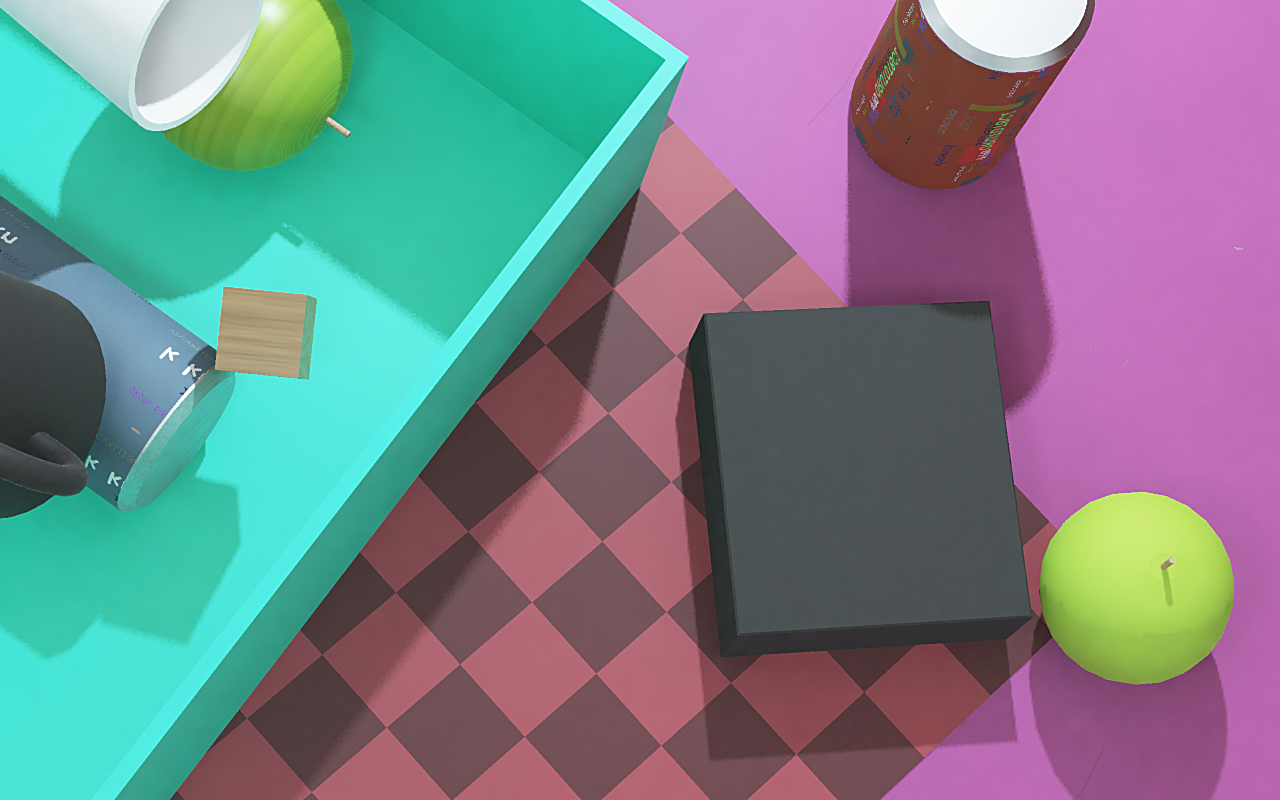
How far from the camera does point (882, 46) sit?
106.1cm

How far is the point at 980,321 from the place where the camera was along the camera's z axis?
41.72 inches

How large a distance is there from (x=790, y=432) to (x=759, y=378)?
2.3cm

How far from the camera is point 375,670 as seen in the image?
1.027 m

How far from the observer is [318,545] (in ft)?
3.053

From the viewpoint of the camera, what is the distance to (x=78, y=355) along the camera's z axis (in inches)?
36.76

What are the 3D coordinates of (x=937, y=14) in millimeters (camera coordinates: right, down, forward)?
(106, -137, 1003)

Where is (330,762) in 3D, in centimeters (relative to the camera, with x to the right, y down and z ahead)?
(-11.1, 13.0, 101.5)

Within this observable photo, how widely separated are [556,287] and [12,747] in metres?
0.261

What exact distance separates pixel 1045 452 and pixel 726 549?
0.476ft

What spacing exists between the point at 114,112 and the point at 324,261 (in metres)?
0.099

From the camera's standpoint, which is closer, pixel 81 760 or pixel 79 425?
pixel 79 425

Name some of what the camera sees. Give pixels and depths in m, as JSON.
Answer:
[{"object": "can", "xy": [959, 83], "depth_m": 1.020}, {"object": "box", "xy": [857, 478], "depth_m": 1.034}]

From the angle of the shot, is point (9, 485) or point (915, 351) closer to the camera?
point (9, 485)

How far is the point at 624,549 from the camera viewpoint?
1054 mm

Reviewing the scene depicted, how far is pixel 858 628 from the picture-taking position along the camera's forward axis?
101.8cm

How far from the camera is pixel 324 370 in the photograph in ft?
3.461
